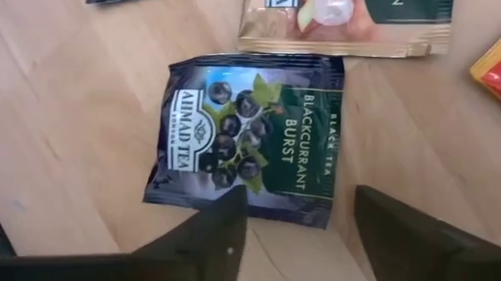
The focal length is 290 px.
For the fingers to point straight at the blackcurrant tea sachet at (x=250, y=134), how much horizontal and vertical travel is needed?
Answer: left by 0.019 meters, up by 0.028 meters
